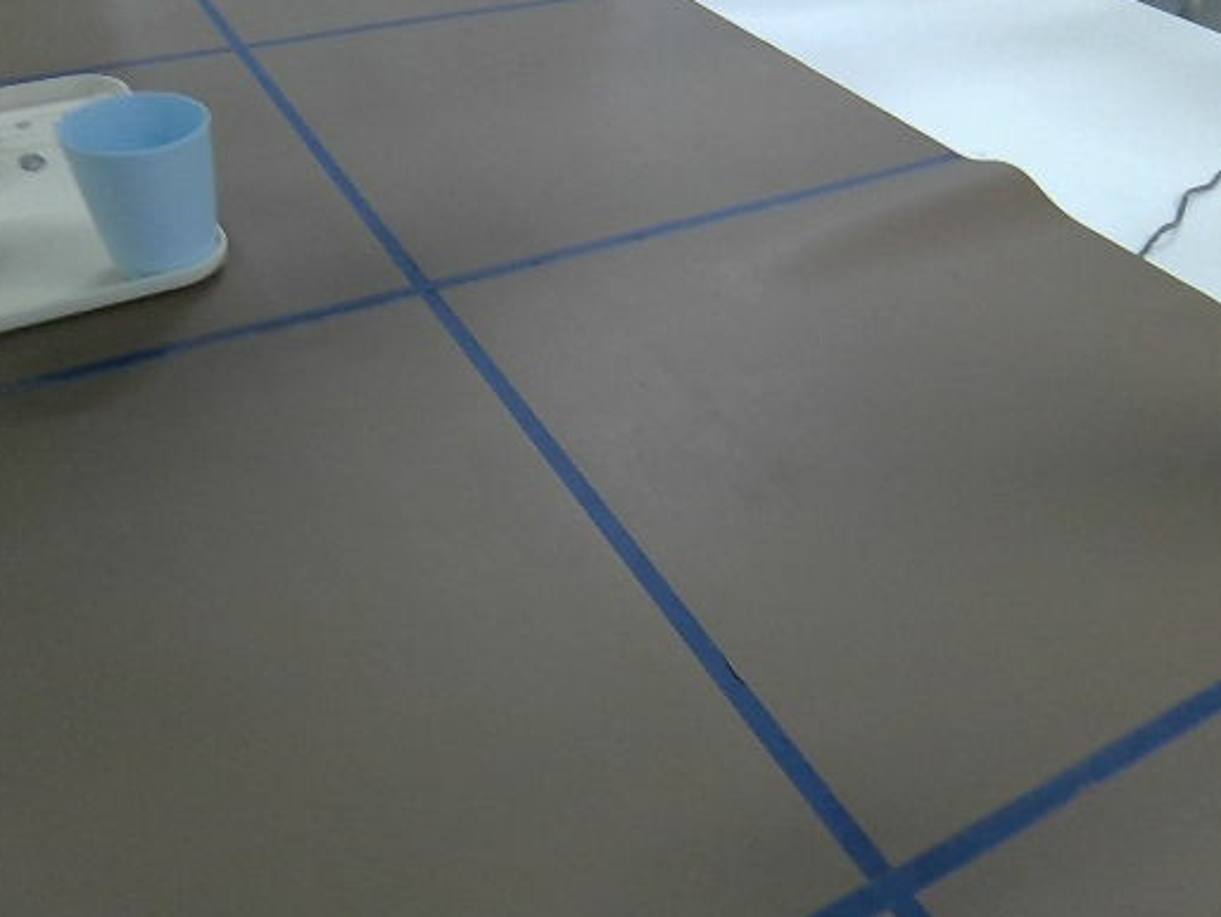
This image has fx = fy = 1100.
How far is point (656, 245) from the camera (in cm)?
66.6
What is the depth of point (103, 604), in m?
0.44
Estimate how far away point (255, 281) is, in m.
0.62
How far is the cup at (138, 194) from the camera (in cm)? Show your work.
Actual size: about 10.2 cm
Opposite edges: (131, 93), (145, 273)
Apparent size = sqrt((145 - 131)^2 + (273 - 93)^2) = 181 px
Depth = focal length * actual size / apparent size = 1100 * 10.2 / 181 = 62.0 cm
